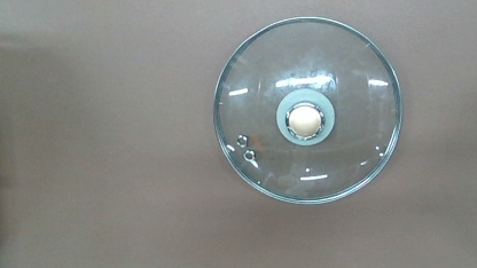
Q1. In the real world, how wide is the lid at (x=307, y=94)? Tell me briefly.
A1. It's about 237 millimetres across.

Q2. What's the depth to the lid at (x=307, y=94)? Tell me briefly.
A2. Estimated at 556 millimetres.

